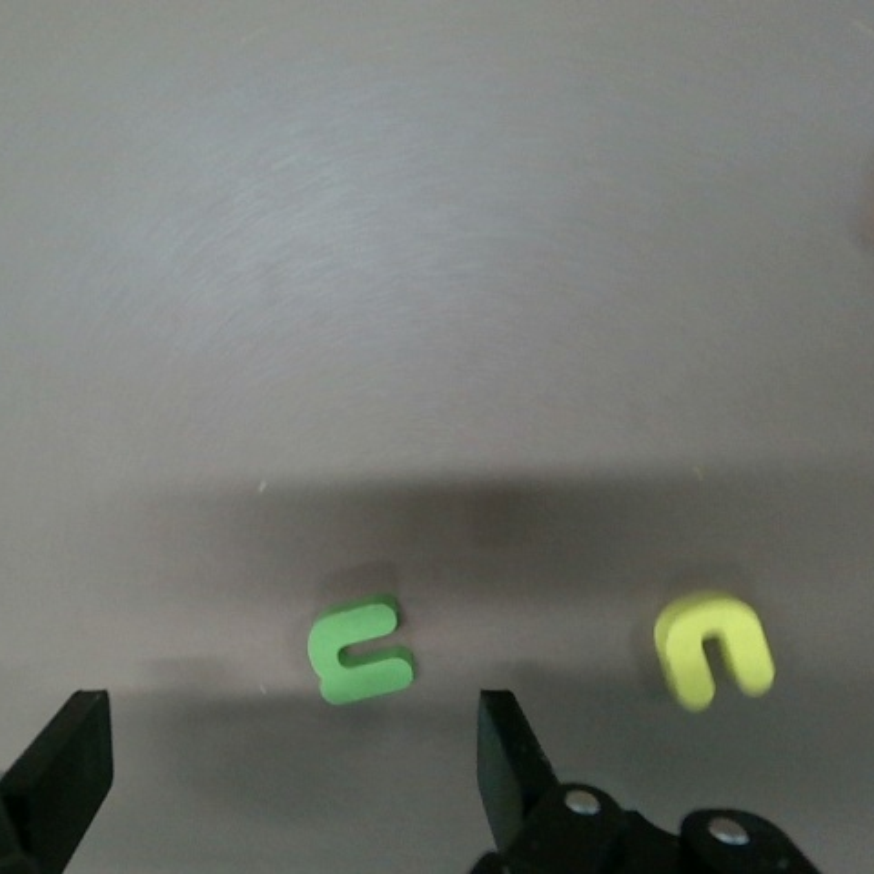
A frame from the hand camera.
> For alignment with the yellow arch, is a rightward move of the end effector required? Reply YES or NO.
YES
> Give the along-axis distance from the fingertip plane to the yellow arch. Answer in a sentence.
Measured along the approach axis, the fingertips are short of the yellow arch by 6mm.
